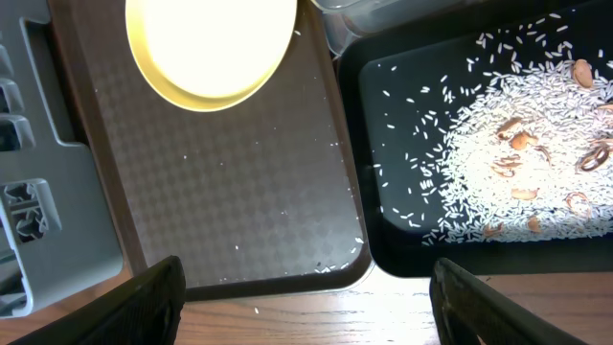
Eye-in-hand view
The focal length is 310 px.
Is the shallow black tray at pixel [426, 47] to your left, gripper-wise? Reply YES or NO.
NO

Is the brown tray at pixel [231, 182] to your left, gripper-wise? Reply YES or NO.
YES

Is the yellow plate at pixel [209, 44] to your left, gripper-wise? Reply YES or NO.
YES

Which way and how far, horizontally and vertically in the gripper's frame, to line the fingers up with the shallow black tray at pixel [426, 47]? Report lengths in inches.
To center the shallow black tray at pixel [426, 47] on the tool axis, the gripper moves 3.8 inches to the right and 2.3 inches up.

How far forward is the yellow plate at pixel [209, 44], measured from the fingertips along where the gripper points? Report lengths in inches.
Depth-wise, along the approach, the yellow plate at pixel [209, 44] lies in front of the fingers by 10.2 inches.

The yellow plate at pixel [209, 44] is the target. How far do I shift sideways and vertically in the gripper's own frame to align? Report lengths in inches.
The alignment correction needed for the yellow plate at pixel [209, 44] in the tool frame is 3.8 inches to the left and 2.3 inches up.

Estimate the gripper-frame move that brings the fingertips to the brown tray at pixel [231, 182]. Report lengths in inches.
The fingertips will meet the brown tray at pixel [231, 182] after a gripper-frame move of 3.0 inches to the left, 2.9 inches down and 8.6 inches forward.

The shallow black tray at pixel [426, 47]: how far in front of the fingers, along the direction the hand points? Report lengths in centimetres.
Depth-wise, along the approach, the shallow black tray at pixel [426, 47] lies in front of the fingers by 19.5 centimetres.

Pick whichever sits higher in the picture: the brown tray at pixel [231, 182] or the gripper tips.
In the picture, the brown tray at pixel [231, 182] appears higher than the gripper tips.

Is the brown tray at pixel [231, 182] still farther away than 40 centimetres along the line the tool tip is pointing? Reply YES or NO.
NO

